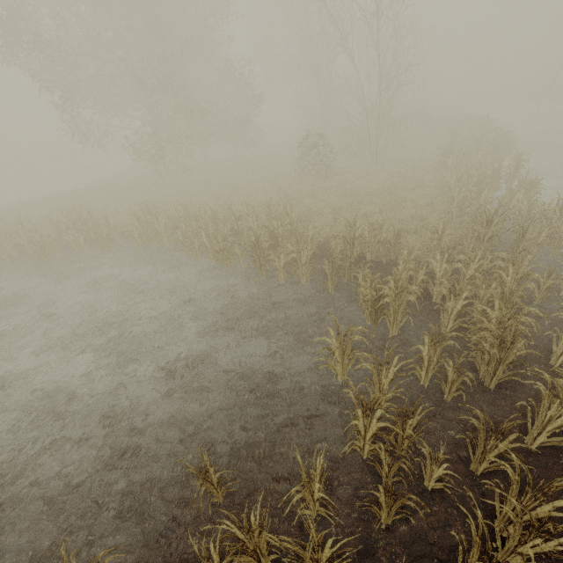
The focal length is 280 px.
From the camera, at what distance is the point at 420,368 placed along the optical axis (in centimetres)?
656

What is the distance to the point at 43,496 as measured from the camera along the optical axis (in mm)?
5254

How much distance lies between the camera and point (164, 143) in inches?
772

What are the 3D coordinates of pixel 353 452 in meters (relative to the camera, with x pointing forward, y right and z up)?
(5.24, 1.34, -3.19)

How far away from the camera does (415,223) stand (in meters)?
12.0

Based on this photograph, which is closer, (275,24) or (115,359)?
(115,359)

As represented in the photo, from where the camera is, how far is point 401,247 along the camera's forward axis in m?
10.8

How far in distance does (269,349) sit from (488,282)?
5820 mm

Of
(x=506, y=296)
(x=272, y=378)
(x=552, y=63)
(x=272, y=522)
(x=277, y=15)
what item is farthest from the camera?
(x=552, y=63)

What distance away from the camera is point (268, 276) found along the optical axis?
10570 millimetres

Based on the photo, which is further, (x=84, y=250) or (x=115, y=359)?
(x=84, y=250)

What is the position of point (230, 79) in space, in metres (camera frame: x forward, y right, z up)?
(23.52, -4.23, 16.87)

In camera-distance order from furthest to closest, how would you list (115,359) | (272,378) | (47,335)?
1. (47,335)
2. (115,359)
3. (272,378)

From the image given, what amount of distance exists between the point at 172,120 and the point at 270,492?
72.6 feet

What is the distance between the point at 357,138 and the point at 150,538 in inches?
1037

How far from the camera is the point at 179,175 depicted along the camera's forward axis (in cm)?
2492

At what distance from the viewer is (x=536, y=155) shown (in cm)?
1981

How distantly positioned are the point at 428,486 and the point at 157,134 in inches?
1092

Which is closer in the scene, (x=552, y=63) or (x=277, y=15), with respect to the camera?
(x=277, y=15)

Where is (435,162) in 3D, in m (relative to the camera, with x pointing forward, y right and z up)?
(18.20, 9.98, 7.71)
